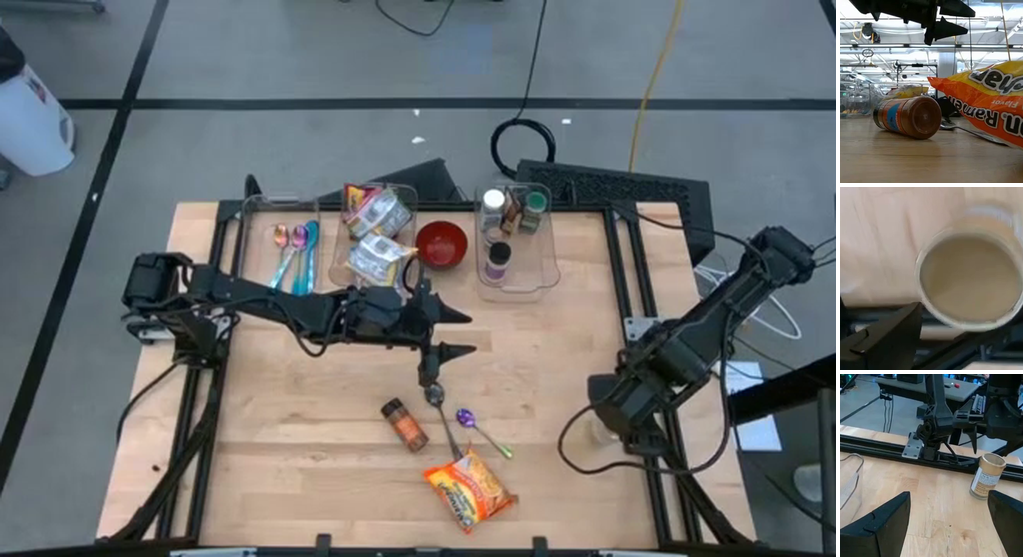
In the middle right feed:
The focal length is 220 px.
Comparing the tan canister at (973, 282) and point (925, 363), the more distant object is point (925, 363).
The tan canister at (973, 282) and point (937, 228) sit about 12.0 cm from each other.
distance from point (880, 314) to point (925, 363) is roughly 11.7 cm
The camera is separated from point (887, 278) by 26.6 cm.
The segment joining point (949, 246) and point (924, 368) has a length of 11.5 cm.
The z-distance from the camera to point (924, 368) is 17.6 cm.
Measured from the camera, point (949, 246) is 10.1 cm away.
Checking point (937, 228) against point (880, 314), the farther from the camera turns out to be point (880, 314).
